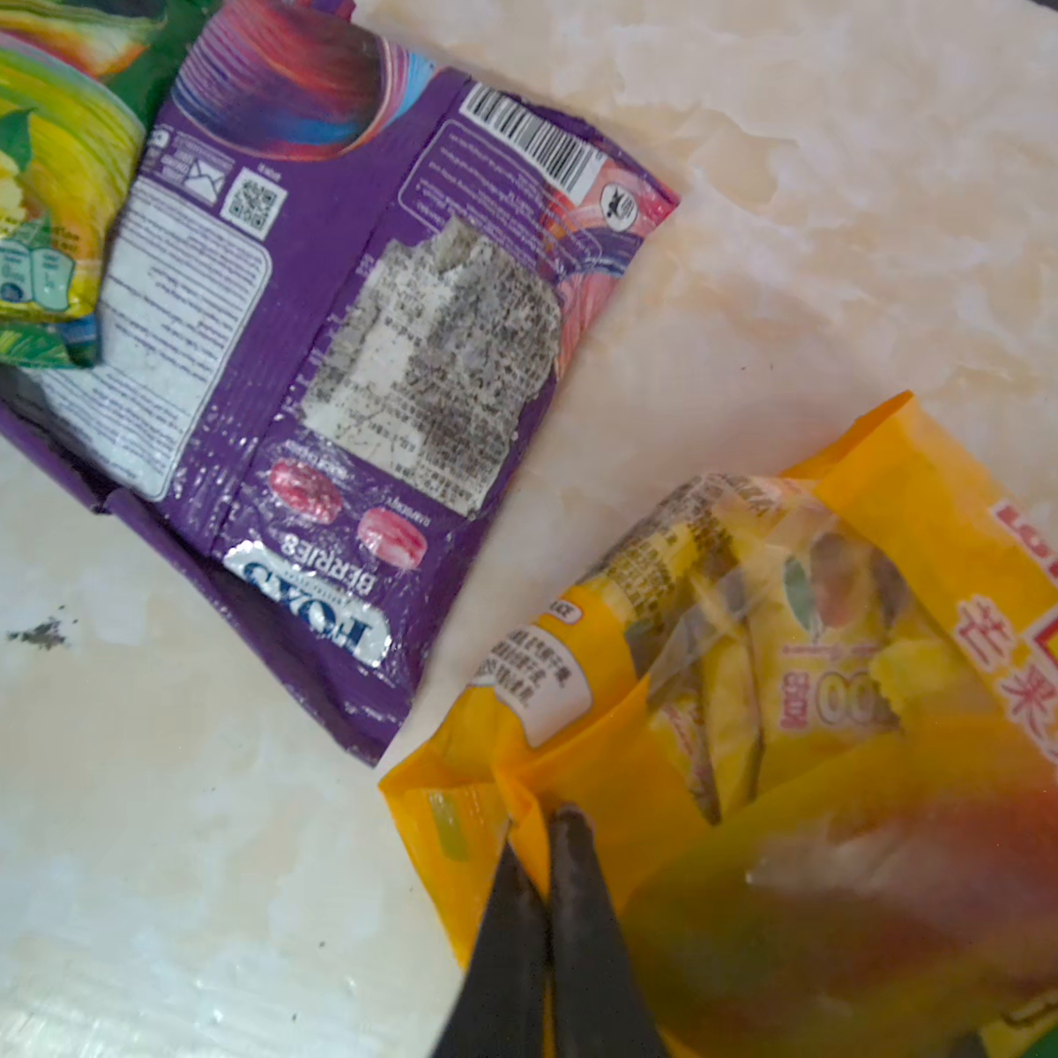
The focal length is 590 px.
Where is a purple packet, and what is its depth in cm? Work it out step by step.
Position in the image: (379, 240)
Edge pixels: (158, 549), (532, 106)
Apparent size = sqrt((532 - 158)^2 + (549 - 106)^2) = 580 px
True size: about 13.6 cm
Distance from the camera = focal length * true size / apparent size = 590 * 13.6 / 580 = 13.8 cm
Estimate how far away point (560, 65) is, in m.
0.19
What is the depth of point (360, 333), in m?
0.14
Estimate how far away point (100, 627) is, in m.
0.15
